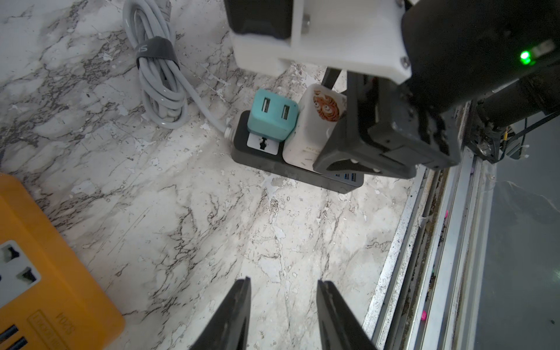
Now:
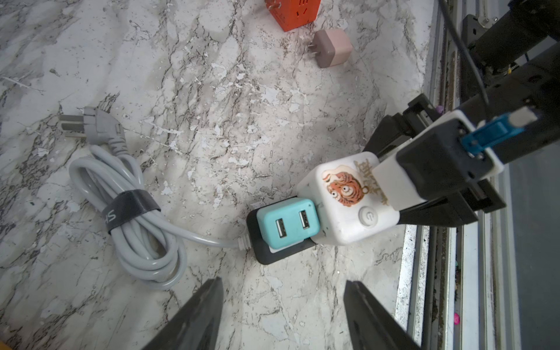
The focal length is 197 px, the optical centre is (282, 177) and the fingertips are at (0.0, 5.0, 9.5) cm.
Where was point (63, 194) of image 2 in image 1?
[116, 97]
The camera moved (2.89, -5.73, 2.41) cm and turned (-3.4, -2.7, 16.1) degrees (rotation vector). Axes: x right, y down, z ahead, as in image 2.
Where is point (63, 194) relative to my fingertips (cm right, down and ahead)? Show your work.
In image 1: (116, 97)
Lens distortion: small, but non-square pixels can throw off triangulation
Depth ≈ 19.4 cm
Right of the camera ≈ -21.7 cm
Down from the camera ≈ 1.5 cm
Offset = (right, down, depth) − fingertips = (-21.7, 1.5, 19.4) − (0.0, 5.0, 9.5) = (-21.7, -3.5, 9.9) cm
Between the fingers? no
